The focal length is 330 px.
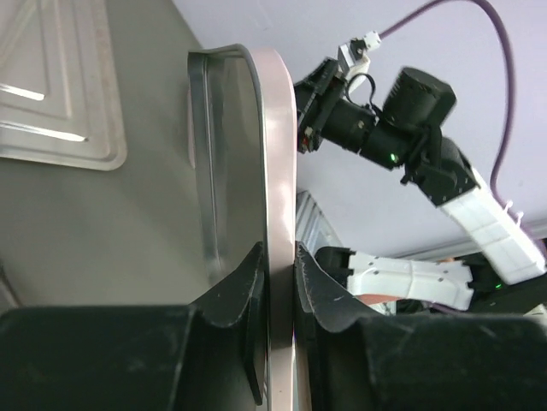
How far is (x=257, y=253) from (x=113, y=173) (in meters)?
0.379

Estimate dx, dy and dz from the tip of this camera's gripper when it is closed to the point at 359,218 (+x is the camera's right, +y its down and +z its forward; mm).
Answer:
(220, 15, 756)

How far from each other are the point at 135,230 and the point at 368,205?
61.2 cm

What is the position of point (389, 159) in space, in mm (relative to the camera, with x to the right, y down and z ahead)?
(139, -58, 416)

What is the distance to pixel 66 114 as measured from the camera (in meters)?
0.405

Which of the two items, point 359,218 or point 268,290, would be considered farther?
point 359,218

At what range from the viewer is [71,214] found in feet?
1.229

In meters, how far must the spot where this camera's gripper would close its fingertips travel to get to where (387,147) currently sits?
0.309

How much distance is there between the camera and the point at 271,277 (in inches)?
4.54

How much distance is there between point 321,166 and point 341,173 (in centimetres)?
5.2

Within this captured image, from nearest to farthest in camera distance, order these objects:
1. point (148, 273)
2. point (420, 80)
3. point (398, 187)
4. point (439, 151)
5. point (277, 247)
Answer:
1. point (277, 247)
2. point (420, 80)
3. point (439, 151)
4. point (148, 273)
5. point (398, 187)

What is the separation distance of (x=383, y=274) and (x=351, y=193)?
35.4 centimetres

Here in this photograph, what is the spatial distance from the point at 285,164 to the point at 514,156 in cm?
79.2

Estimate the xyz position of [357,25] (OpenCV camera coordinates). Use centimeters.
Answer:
(15.6, -35.3, 64.8)

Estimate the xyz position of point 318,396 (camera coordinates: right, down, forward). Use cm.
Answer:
(0.8, 3.7, 6.5)

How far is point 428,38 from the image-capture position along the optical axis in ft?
2.072

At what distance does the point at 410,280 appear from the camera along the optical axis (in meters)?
0.531

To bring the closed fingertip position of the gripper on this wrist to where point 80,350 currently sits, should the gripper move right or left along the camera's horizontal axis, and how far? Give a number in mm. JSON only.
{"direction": "left", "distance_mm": 20}

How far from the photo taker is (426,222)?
0.857 metres

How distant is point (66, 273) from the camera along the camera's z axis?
351 millimetres

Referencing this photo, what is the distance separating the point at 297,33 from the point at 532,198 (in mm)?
640

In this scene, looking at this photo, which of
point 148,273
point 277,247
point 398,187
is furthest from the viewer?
point 398,187

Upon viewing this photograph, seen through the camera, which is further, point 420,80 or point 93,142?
point 93,142

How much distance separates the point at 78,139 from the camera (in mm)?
408

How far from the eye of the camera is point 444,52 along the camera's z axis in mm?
636

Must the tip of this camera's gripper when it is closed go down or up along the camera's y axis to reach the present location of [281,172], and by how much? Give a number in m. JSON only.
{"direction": "up", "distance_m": 0.030}
